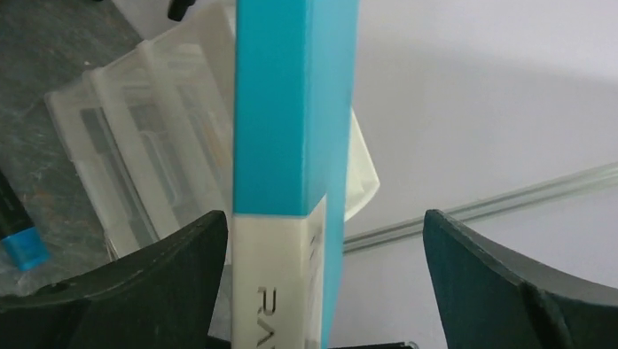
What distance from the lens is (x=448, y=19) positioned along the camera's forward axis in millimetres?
546

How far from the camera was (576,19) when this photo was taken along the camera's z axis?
1.717 feet

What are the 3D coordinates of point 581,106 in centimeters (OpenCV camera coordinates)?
(44.8, -11.2, 60.2)

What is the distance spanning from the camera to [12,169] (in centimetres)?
36.4

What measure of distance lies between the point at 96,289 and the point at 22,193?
366mm

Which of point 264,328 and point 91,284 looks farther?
point 264,328

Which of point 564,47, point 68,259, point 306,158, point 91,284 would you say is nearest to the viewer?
point 91,284

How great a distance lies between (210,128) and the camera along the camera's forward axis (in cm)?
36.6

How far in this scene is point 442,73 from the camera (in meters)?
0.599

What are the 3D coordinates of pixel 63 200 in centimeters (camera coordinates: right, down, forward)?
(-24.6, 2.6, 39.7)

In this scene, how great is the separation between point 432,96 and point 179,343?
0.600 meters

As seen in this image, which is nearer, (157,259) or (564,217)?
(157,259)

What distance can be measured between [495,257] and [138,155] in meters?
0.378

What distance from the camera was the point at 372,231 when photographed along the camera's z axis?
2.730 feet

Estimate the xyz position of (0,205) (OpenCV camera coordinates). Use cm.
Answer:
(-25.9, 2.6, 33.4)

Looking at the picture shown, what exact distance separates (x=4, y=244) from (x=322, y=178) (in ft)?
1.100

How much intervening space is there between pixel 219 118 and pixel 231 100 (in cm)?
2.5

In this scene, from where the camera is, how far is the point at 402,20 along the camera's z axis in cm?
55.6

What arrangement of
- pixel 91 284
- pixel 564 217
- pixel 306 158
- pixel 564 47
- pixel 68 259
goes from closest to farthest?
pixel 91 284, pixel 306 158, pixel 68 259, pixel 564 47, pixel 564 217

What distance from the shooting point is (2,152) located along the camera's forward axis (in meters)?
0.362

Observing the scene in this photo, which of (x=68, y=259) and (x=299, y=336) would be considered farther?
(x=68, y=259)

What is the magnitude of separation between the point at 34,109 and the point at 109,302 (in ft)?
1.367

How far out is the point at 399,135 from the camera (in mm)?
677
